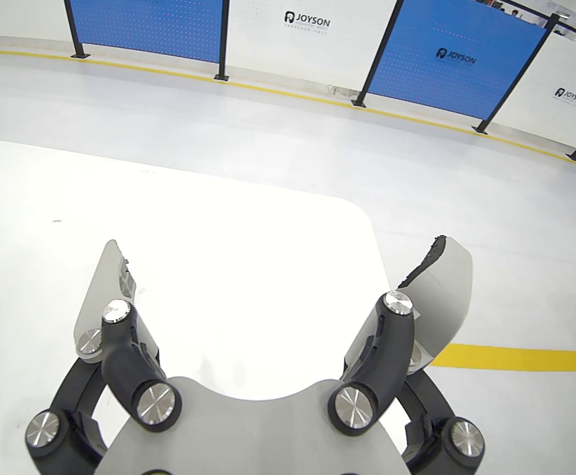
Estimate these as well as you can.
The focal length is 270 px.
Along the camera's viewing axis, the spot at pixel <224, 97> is 2.078 m out.
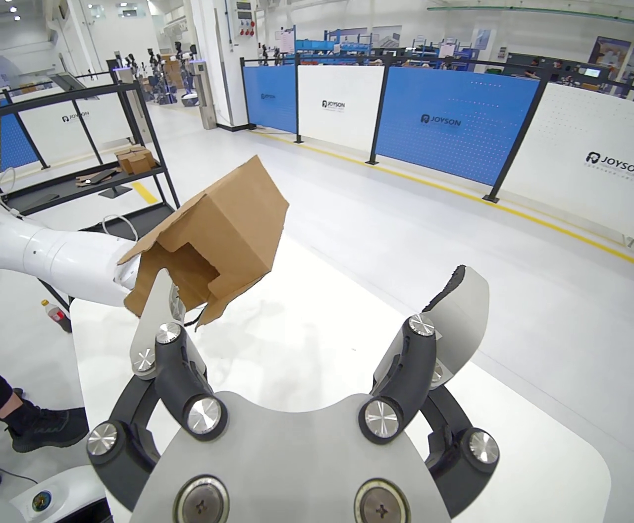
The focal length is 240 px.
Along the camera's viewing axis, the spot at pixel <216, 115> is 4.067 m out.
